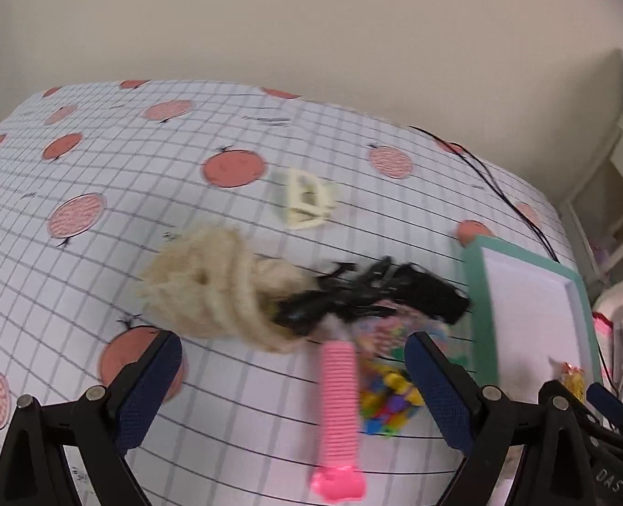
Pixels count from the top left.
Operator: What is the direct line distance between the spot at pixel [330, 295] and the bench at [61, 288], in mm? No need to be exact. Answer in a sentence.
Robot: In the real scene, the spot at pixel [330, 295] and the bench at [61, 288] are separated by 222 mm, point to point.
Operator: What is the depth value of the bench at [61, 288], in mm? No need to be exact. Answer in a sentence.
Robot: The distance between the lens and the bench at [61, 288] is 168 mm.
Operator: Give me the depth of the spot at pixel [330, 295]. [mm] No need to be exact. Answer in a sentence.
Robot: From the lens, the spot at pixel [330, 295] is about 179 mm away.
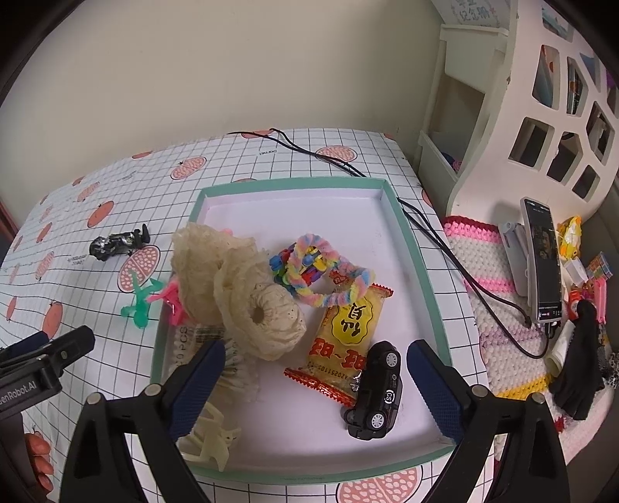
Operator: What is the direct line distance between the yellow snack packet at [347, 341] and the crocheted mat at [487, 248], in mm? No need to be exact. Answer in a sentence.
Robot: In the real scene, the yellow snack packet at [347, 341] and the crocheted mat at [487, 248] are separated by 242 mm, point to point.
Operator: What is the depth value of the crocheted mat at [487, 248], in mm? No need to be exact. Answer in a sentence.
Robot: The distance between the lens and the crocheted mat at [487, 248] is 255 mm.
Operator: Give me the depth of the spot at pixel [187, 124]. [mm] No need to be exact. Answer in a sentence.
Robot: From the lens, the spot at pixel [187, 124] is about 402 mm away.
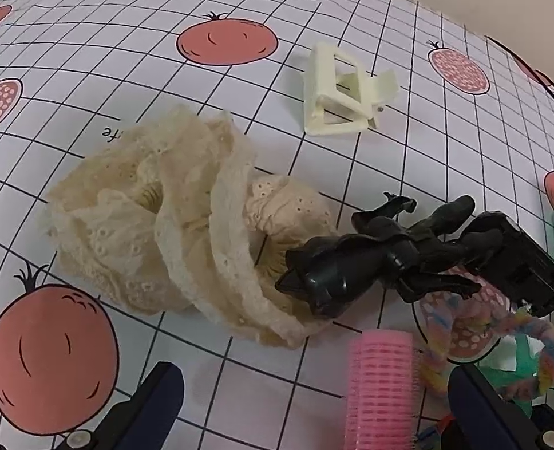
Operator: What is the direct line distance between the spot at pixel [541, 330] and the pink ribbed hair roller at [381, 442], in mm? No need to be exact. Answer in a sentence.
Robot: In the real scene, the spot at pixel [541, 330] and the pink ribbed hair roller at [381, 442] are separated by 82 mm, point to point.
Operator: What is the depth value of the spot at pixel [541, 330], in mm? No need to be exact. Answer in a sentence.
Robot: The distance between the lens and the spot at pixel [541, 330] is 110 mm.
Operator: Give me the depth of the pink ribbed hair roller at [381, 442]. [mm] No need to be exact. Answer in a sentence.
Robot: From the lens, the pink ribbed hair roller at [381, 442] is about 96 mm away.
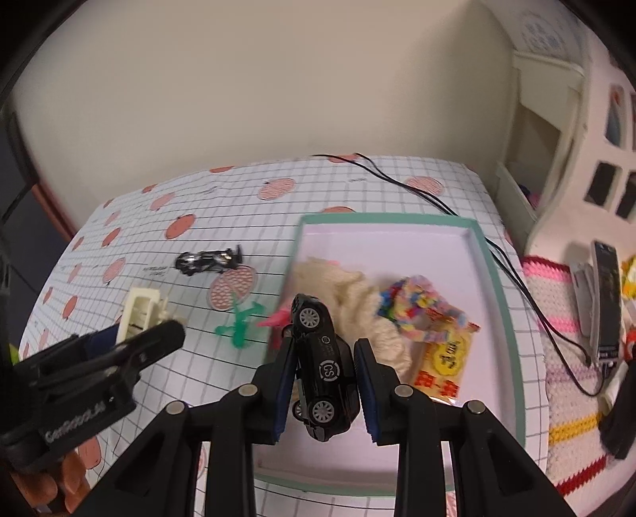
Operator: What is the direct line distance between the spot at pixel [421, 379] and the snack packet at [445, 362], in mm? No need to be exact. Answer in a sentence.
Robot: In the real scene, the spot at pixel [421, 379] and the snack packet at [445, 362] are separated by 24 mm, point to point.
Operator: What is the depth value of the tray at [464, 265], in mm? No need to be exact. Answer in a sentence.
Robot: The distance between the lens and the tray at [464, 265] is 255 mm.
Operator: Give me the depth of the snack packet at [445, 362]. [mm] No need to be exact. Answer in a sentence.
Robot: From the lens, the snack packet at [445, 362] is about 170 mm away.
